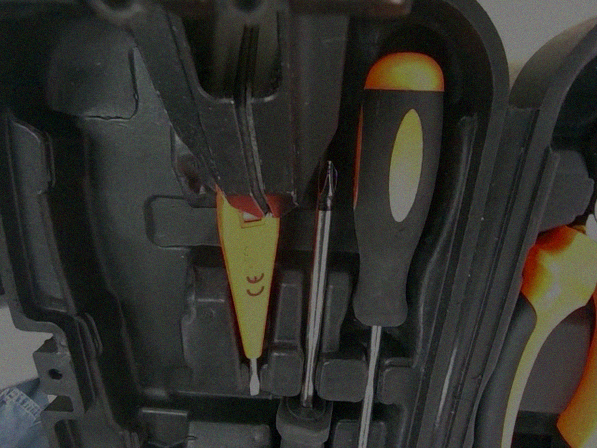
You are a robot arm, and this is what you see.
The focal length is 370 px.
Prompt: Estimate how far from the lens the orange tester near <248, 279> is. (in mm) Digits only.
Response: 112

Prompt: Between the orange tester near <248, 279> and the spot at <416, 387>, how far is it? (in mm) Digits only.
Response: 74

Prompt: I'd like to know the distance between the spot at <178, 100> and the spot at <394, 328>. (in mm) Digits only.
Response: 109

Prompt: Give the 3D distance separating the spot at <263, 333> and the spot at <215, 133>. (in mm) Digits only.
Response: 83

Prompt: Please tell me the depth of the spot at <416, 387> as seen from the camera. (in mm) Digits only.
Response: 131

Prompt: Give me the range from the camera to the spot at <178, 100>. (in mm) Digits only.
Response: 59

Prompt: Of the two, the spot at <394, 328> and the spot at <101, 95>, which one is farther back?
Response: spot at <394, 328>

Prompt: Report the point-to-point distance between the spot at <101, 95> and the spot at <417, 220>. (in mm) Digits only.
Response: 103

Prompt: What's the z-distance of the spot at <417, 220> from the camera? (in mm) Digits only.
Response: 107

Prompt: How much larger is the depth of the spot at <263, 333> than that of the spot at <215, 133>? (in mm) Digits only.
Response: 64

